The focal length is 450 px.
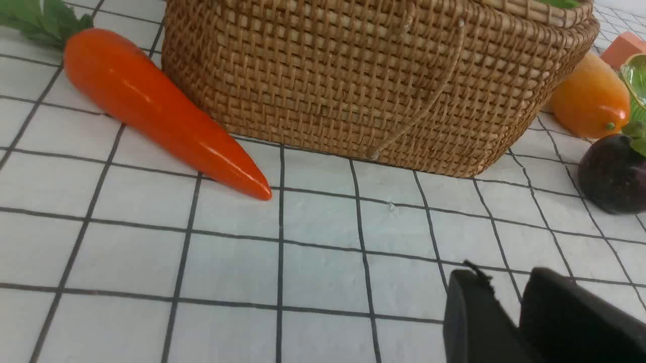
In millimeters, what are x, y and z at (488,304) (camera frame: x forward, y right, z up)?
(97, 34, -25)

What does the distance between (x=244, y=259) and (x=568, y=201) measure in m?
0.266

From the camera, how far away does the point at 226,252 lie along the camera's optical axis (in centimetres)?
23.6

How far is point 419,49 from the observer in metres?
0.250

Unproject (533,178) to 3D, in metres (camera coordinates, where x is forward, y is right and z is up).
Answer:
(0.370, 0.167, 0.007)

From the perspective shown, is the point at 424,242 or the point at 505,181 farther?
the point at 505,181

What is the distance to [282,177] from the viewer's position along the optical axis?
28.6cm

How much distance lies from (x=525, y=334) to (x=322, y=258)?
15.2cm

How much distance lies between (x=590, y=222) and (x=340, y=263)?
0.717ft

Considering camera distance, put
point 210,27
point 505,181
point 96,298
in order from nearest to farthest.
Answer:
point 96,298 → point 210,27 → point 505,181

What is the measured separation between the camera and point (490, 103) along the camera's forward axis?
281mm

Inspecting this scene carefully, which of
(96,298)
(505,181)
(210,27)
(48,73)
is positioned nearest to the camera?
(96,298)

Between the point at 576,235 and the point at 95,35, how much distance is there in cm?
34.9

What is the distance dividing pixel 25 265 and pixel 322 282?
0.137 m

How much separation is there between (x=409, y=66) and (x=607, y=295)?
200mm

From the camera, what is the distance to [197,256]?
23.0 cm

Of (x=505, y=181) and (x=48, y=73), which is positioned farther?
(x=505, y=181)

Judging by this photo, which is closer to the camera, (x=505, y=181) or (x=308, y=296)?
(x=308, y=296)

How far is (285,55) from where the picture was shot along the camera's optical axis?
9.91 inches

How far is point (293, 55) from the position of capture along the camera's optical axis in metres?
0.252

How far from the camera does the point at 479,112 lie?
0.935ft

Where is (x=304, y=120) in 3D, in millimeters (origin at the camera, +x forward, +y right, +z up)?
(284, -14, 41)

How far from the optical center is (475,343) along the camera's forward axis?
8.6cm
